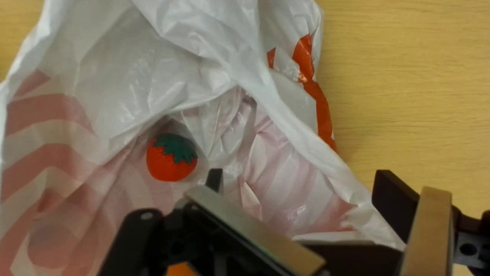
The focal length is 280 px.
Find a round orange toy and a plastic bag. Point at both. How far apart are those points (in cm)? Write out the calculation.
Round orange toy: at (170, 152), depth ~ 24.6 cm
Plastic bag: at (136, 69), depth ~ 25.2 cm
Difference across the image ~ 8.1 cm
Depth difference = 25.2 - 24.6 = 0.6 cm
Distance = sqrt(difference across the image**2 + depth difference**2) = sqrt(8.1**2 + 0.6**2) = 8.1 cm
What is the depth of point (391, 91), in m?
0.298
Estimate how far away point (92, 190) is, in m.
0.278
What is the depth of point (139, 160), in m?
0.276
